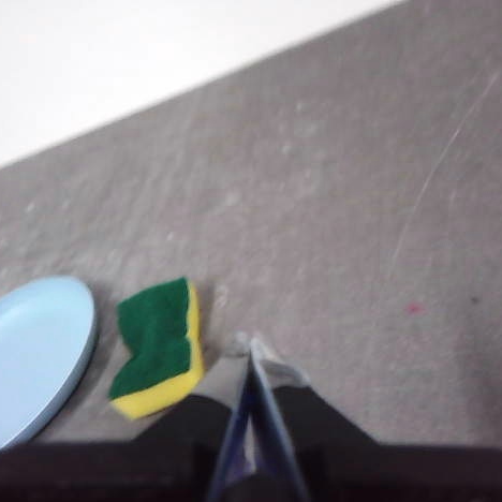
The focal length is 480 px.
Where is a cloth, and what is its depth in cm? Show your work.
Location: (157, 347)
Opposite edges: (150, 288), (158, 411)
Size in the image = √((158 − 150)² + (411 − 288)²) = 123 px
Actual size ≈ 9.9 cm
Distance = focal length × actual size ÷ size in the image = 480 × 9.9 ÷ 123 = 38.6 cm
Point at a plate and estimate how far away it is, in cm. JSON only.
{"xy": [0, 369], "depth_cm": 46.6}
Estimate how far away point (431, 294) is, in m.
0.325
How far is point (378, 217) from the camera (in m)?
0.395
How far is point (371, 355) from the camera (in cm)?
31.4
